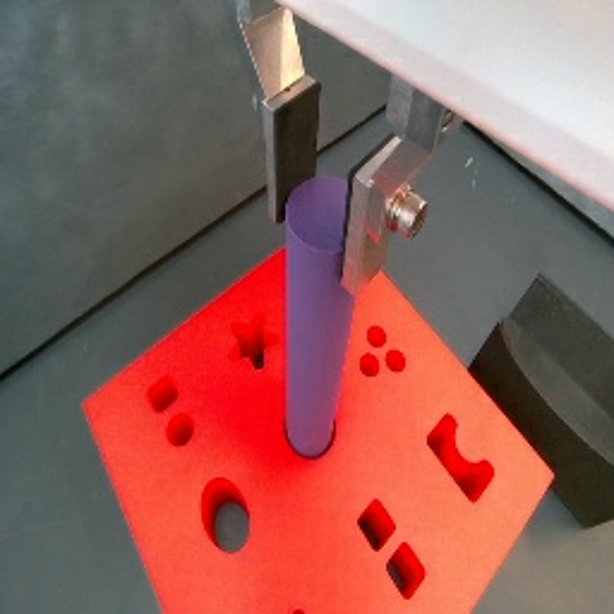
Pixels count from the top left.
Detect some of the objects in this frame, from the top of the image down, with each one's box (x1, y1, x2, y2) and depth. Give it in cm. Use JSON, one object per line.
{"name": "red board with holes", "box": [84, 252, 552, 614], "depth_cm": 23.9}
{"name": "black curved block", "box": [470, 276, 614, 528], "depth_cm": 32.7}

